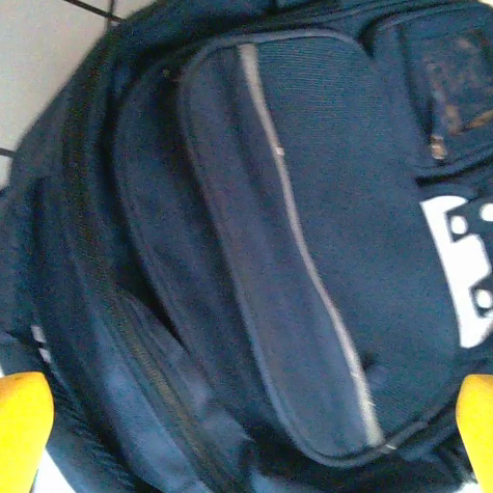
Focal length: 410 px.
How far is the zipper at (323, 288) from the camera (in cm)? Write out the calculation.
Actual size ≈ 23.3 cm
Endpoints: (242, 44), (375, 445)
Apparent size = √((375 - 242)² + (445 - 44)²) = 422 px
Distance from the camera = focal length · actual size / apparent size = 410 · 23.3 / 422 = 22.6 cm
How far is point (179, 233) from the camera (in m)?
0.200
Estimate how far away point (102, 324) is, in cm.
16.7
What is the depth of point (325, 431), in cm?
21.1
